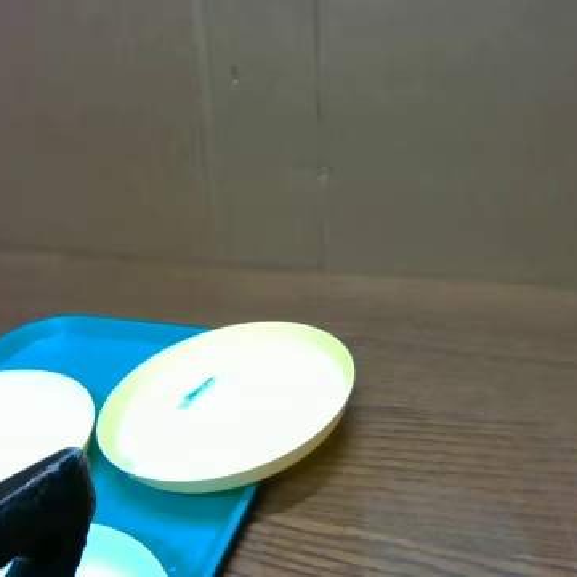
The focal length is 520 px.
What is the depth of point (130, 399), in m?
0.389
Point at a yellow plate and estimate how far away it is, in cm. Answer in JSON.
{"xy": [226, 406], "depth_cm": 39.8}
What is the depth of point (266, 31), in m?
0.562
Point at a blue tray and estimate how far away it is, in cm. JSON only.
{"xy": [88, 347], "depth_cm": 49.4}
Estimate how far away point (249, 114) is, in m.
0.604
